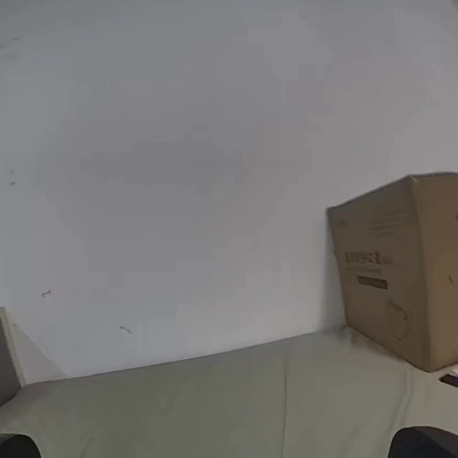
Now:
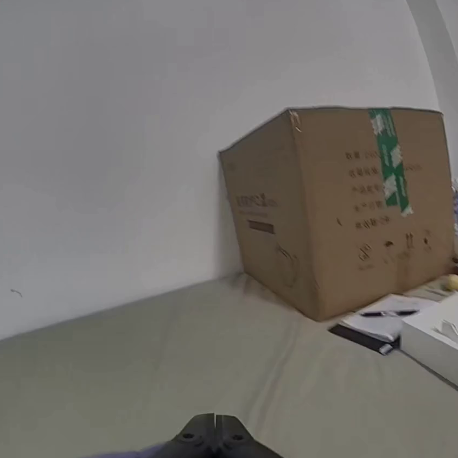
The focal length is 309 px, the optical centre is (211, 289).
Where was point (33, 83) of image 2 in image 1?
[151, 132]
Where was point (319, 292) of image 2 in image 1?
[430, 344]
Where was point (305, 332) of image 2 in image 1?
[419, 382]
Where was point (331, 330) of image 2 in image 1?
[442, 379]
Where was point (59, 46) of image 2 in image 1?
[175, 99]
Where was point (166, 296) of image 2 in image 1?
[274, 344]
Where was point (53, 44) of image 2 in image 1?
[168, 96]
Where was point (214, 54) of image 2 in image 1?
[318, 114]
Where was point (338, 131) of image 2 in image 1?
[449, 195]
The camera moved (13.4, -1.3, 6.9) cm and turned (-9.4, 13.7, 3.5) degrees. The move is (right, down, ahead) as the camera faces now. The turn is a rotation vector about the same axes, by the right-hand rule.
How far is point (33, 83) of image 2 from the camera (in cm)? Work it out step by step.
Match in image 1: (151, 132)
Lens distortion: too large to triangulate
Estimated depth ≈ 89.1 cm
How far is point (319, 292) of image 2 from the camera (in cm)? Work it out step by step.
Match in image 1: (430, 344)
Lens distortion: too large to triangulate
Estimated depth ≈ 68.8 cm
